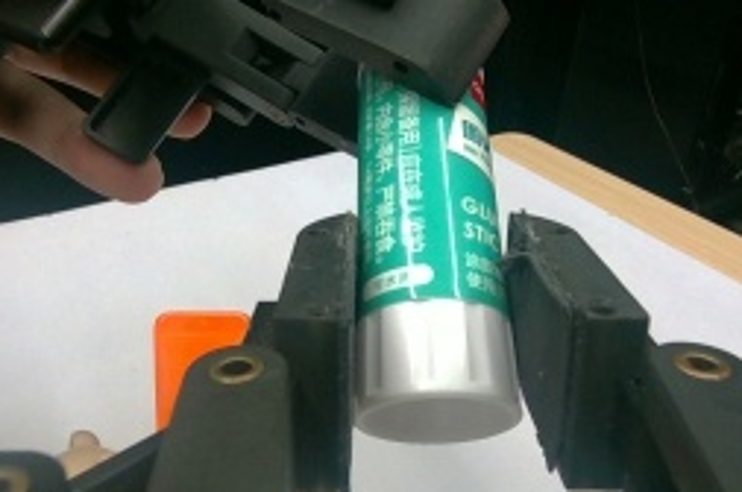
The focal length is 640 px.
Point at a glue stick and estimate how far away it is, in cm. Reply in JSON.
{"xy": [435, 370], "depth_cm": 8.0}
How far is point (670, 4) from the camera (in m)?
1.400
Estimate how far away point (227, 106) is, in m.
0.173
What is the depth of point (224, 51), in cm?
15.6
